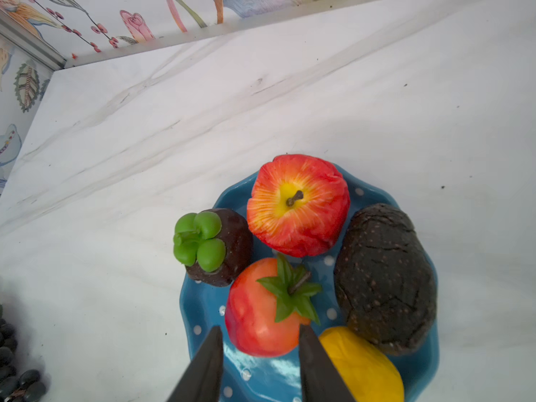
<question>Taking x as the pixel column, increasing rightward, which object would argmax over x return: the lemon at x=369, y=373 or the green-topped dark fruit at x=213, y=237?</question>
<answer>the lemon</answer>
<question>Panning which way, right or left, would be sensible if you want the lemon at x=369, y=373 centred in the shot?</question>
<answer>right</answer>
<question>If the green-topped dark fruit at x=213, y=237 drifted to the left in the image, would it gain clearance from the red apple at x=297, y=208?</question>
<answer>yes</answer>
